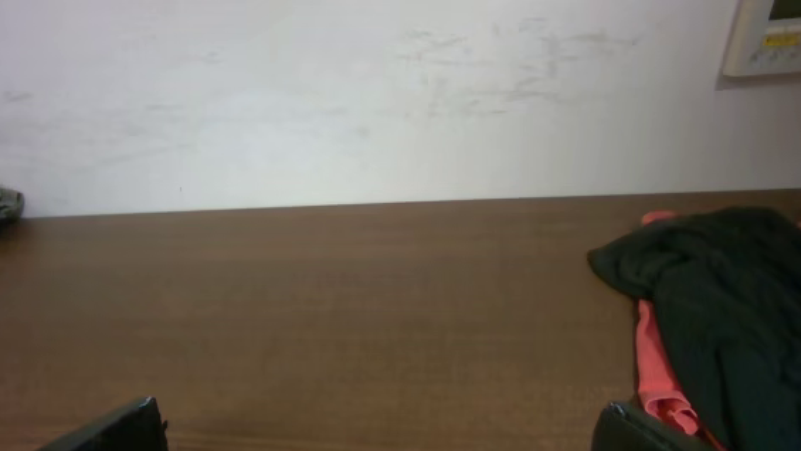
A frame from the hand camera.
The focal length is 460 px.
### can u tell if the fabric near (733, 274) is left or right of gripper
Right.

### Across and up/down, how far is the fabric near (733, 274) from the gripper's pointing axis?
Right: 288 mm, then down: 99 mm.

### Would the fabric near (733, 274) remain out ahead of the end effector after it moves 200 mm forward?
Yes.

